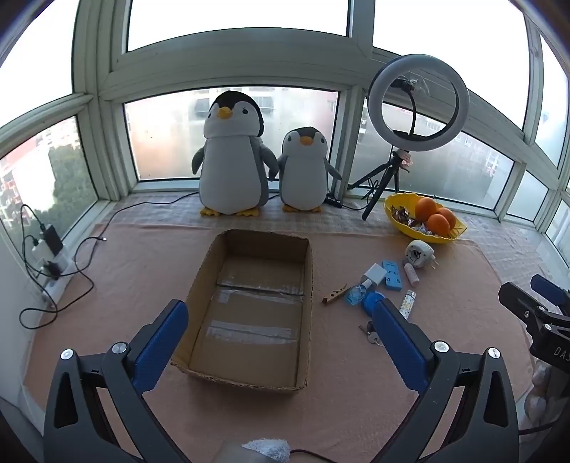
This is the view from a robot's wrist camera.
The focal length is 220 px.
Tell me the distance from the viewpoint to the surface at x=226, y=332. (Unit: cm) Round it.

30 centimeters

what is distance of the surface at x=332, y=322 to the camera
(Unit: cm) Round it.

33 centimeters

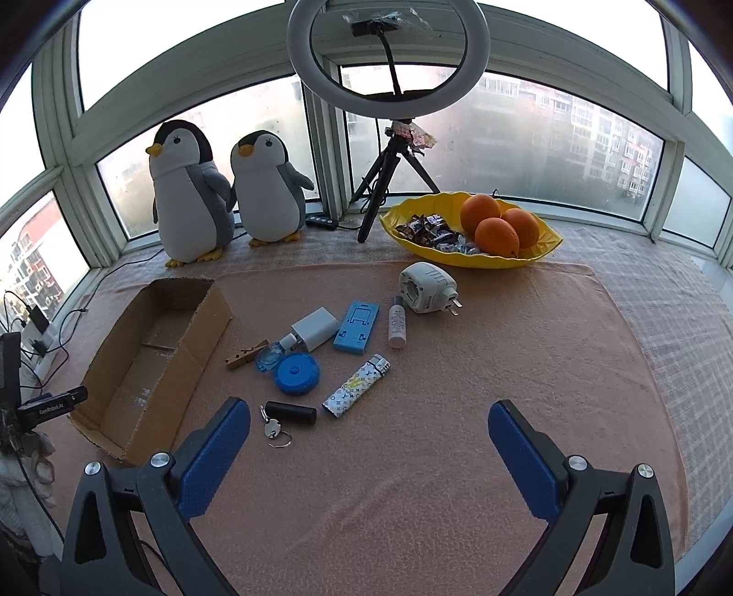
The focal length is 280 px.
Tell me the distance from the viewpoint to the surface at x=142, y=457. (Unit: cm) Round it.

19 centimeters

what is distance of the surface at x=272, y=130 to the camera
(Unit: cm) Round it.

44 centimeters

